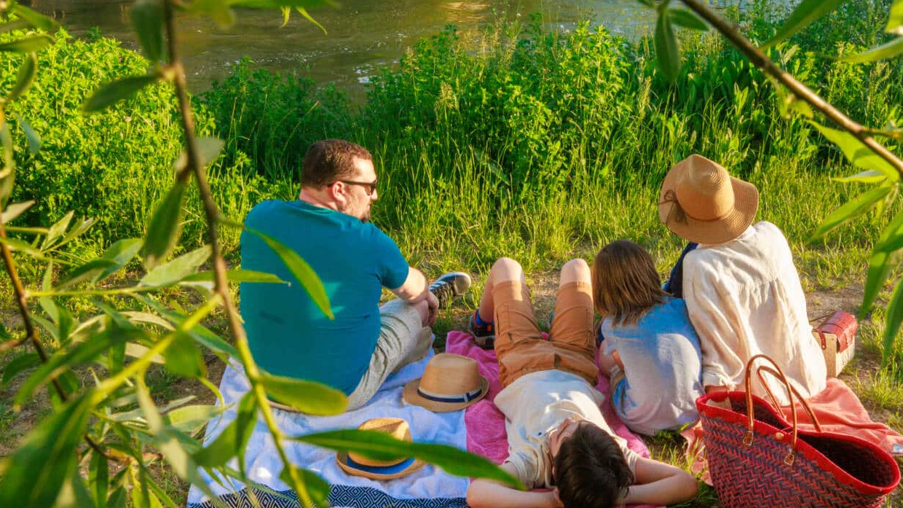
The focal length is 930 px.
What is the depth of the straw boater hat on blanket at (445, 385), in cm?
361.7
